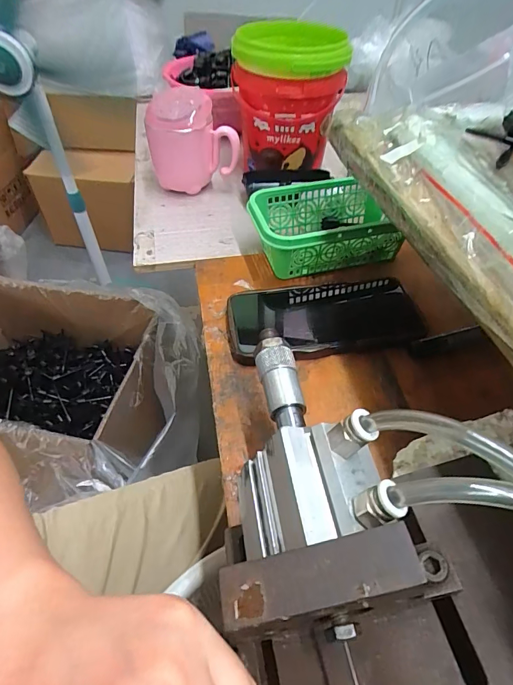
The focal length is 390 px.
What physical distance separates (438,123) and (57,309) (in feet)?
2.575

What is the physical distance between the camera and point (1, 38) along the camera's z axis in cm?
73.5

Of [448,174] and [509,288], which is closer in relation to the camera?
[509,288]

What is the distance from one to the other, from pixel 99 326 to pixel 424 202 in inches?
29.94

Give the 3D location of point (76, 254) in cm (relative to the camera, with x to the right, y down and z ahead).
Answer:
(-72.7, -35.5, 158.7)

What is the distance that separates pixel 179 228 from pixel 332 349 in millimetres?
250

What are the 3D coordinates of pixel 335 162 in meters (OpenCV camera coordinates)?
(0.105, -0.240, 0.524)

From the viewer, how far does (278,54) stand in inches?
16.42

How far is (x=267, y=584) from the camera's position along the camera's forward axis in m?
0.139

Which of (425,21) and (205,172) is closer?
(205,172)

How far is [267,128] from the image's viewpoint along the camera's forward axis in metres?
0.465

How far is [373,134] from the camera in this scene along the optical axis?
11.42 inches

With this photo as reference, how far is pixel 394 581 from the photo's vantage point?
0.423ft

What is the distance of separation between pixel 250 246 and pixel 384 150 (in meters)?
0.193

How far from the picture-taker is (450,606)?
0.176 m

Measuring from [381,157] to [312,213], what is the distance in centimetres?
16.1

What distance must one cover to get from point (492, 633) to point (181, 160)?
0.512m

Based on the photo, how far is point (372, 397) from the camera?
0.307m

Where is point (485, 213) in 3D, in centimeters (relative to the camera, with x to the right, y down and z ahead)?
(11.7, -6.6, 20.0)

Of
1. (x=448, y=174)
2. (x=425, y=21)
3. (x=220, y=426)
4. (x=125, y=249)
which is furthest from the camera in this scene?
(x=125, y=249)

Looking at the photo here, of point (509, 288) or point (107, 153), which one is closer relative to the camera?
point (509, 288)

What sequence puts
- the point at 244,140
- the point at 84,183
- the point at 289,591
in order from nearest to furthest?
the point at 289,591 < the point at 244,140 < the point at 84,183

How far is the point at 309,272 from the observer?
398 millimetres
